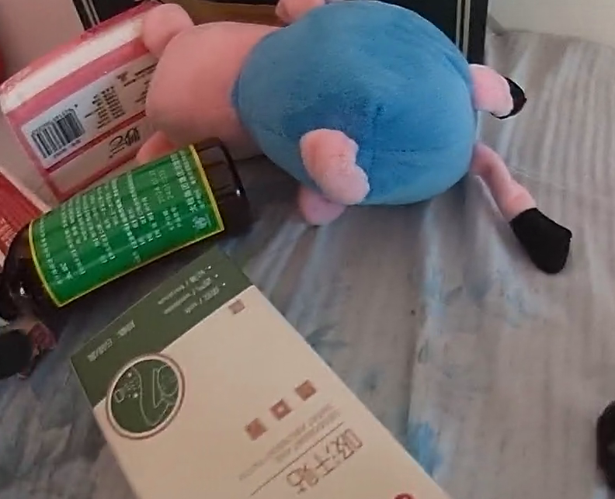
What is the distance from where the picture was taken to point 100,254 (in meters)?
0.197

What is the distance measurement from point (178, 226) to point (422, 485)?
15.0cm

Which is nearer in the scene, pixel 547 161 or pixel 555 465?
pixel 555 465

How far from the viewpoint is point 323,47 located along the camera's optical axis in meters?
0.178

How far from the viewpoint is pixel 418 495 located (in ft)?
0.367

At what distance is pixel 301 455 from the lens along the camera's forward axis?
12.6cm

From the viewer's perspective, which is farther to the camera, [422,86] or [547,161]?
[547,161]

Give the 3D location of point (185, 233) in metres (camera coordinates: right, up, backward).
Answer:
(-0.055, 0.009, -0.212)

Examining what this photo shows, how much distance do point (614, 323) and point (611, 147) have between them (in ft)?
0.430

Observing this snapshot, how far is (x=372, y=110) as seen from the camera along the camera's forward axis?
177mm

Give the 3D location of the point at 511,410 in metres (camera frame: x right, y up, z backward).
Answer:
(0.073, -0.055, -0.152)

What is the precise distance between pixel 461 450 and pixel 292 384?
0.063 m

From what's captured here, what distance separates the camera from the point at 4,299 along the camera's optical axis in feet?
0.645

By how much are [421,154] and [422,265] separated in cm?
4.8

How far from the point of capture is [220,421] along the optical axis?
0.452 feet

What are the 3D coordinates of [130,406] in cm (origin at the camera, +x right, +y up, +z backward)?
(-6.2, -5.0, -14.8)

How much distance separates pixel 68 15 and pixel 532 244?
54.2cm

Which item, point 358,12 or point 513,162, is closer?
point 358,12

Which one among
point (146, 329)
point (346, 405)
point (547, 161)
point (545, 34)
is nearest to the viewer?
point (346, 405)

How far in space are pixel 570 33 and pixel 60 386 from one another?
44.1cm

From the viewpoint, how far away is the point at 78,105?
26.5 cm

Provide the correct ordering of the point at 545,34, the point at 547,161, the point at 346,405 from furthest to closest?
1. the point at 545,34
2. the point at 547,161
3. the point at 346,405

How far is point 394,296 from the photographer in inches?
7.59
